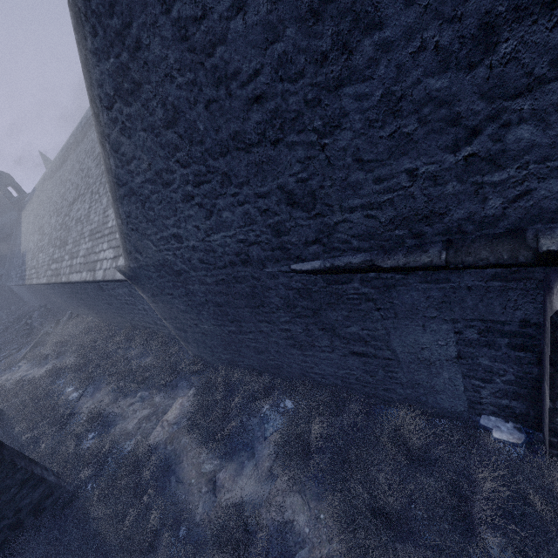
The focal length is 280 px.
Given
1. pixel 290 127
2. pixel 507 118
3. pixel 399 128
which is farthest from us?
pixel 290 127

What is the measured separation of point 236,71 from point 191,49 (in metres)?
0.48

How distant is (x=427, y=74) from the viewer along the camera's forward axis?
1.80m

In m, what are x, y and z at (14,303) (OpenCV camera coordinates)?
(-30.41, 2.86, 32.06)

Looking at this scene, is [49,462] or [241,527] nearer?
[241,527]

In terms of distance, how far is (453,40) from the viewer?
165cm

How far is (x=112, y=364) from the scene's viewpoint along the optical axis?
948 cm

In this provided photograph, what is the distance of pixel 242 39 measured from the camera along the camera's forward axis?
219cm

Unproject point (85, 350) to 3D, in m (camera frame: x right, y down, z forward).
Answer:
(-7.72, 2.83, 11.10)

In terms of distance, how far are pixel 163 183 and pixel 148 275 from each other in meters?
2.57

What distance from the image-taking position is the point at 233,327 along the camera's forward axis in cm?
530

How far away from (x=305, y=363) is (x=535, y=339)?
3.08 metres

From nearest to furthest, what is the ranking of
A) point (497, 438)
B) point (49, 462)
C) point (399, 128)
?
point (399, 128) < point (497, 438) < point (49, 462)

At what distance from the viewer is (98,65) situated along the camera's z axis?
9.91 feet

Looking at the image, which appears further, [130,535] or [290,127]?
[130,535]

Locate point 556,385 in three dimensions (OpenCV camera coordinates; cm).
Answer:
(239, 92, 240)

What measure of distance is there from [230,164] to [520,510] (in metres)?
4.60

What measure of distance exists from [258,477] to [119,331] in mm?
9879

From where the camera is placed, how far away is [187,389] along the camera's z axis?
7000 mm

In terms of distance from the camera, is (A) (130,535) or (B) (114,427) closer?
(A) (130,535)

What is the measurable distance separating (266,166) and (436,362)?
117 inches

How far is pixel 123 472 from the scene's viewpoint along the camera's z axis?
5.29 m

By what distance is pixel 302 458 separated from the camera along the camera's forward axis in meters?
4.23
